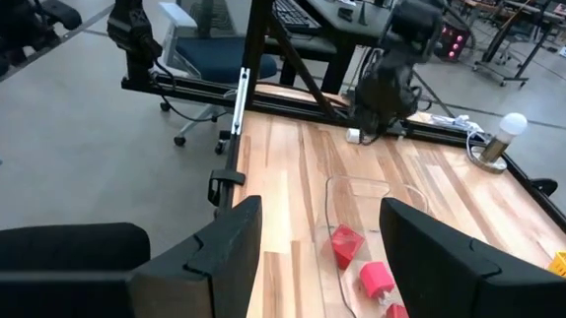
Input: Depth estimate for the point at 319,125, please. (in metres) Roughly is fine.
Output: approximately 0.82 m
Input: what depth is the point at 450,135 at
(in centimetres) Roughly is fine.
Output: approximately 92 cm
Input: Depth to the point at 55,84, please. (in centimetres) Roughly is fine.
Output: approximately 230 cm
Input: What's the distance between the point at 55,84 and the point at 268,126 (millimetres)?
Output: approximately 2246 mm
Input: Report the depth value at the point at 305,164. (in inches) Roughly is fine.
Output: approximately 27 in
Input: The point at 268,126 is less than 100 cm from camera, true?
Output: yep
